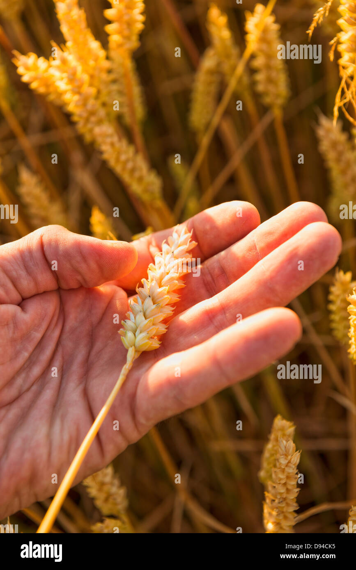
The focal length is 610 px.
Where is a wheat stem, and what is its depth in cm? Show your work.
Pixel: (85, 449)
Edges: (40, 533), (134, 352)
Span in pixels = sqrt((134 - 40)**2 + (533 - 352)**2) = 204 px
True span ~ 6.3 cm
Distance = focal length * true span / span in pixels = 610 * 6.3 / 204 = 18.8 cm
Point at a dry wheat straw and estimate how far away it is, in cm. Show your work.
Pixel: (137, 336)
Edges: (42, 532), (187, 231)
Span in pixels = sqrt((187 - 42)**2 + (532 - 231)**2) = 334 px
True span ~ 12.8 cm
Distance = focal length * true span / span in pixels = 610 * 12.8 / 334 = 23.4 cm
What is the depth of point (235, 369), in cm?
19.7
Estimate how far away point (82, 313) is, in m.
0.265
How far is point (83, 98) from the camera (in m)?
0.243
